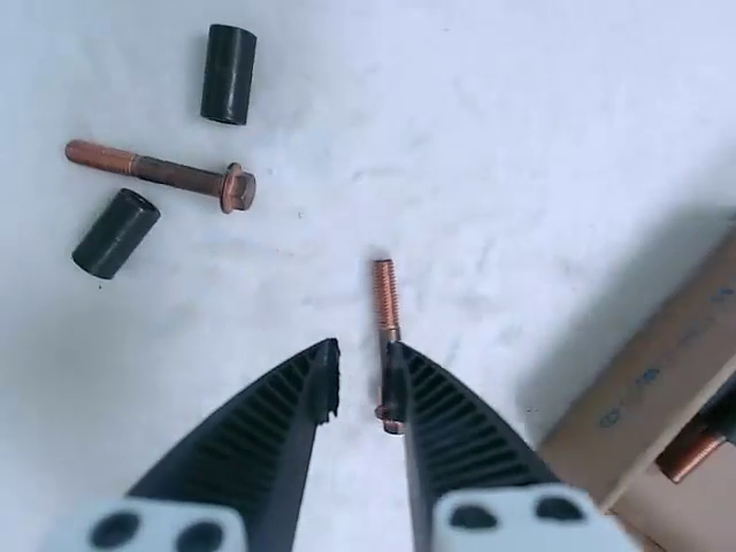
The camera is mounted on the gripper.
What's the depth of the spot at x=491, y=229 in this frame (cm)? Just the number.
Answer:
22.0
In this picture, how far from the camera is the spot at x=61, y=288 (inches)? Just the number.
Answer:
8.7
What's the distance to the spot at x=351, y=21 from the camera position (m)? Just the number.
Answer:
0.207
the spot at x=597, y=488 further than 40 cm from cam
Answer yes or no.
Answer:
no
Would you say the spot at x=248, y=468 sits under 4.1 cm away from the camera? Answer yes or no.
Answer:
no
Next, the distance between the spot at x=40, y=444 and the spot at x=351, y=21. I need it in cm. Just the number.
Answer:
22.7
